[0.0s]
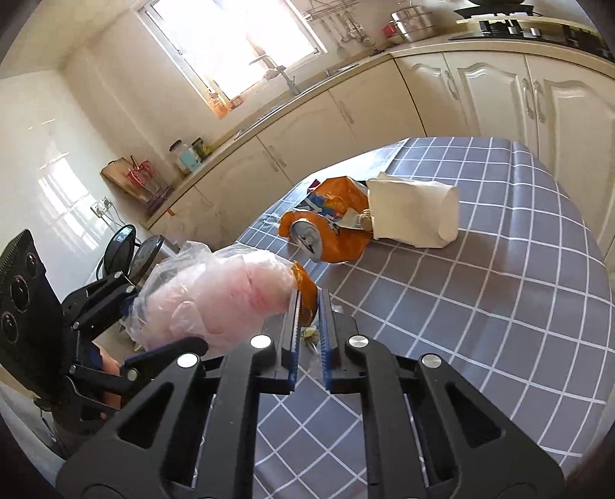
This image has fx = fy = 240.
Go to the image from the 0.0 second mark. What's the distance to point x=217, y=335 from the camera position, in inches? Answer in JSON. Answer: {"answer_in": 4.5}
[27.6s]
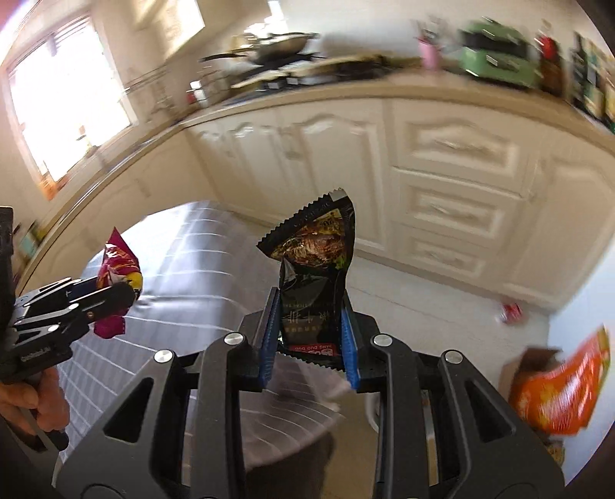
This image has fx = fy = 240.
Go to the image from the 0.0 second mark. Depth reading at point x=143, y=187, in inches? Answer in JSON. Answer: {"answer_in": 46.5}
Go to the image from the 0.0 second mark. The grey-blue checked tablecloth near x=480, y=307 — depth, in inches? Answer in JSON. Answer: {"answer_in": 5.6}
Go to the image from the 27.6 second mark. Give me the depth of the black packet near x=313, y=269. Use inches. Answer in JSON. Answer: {"answer_in": 4.4}
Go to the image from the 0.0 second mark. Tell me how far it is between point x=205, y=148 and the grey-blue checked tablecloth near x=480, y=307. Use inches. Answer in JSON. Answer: {"answer_in": 69.8}
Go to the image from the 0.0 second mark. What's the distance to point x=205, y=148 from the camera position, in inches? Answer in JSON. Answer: {"answer_in": 59.6}
